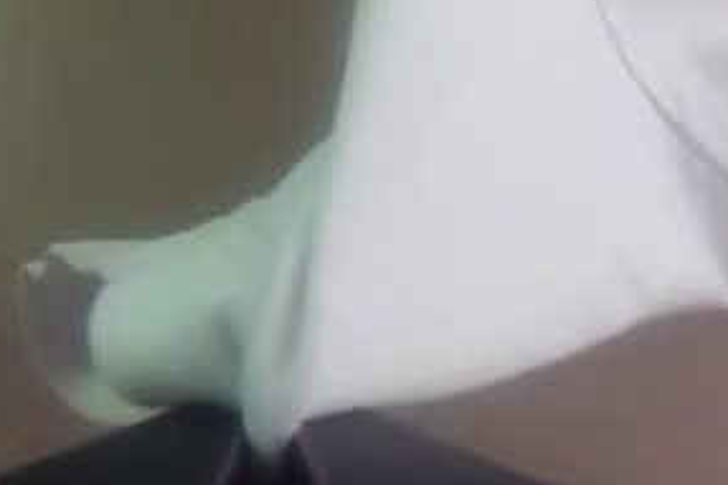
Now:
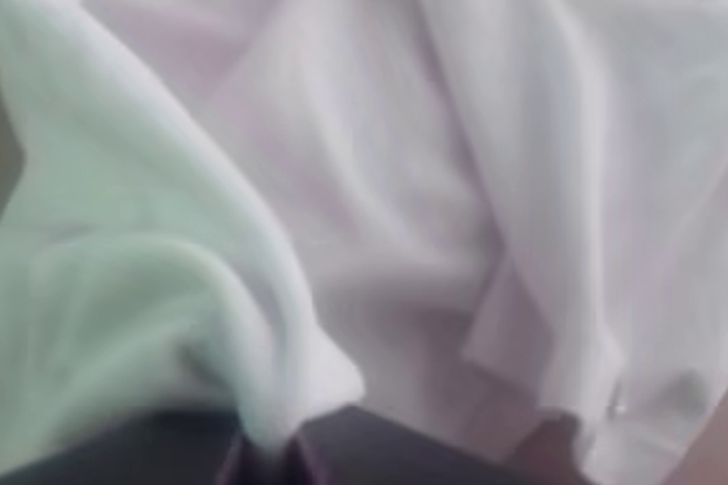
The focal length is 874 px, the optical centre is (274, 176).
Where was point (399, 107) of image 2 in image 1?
out of view
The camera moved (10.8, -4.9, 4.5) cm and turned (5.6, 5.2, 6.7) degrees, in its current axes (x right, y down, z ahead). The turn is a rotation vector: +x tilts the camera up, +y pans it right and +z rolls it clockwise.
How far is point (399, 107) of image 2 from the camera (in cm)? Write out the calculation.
Match in image 1: out of view, so can't triangulate
Depth ~ 31.9 cm
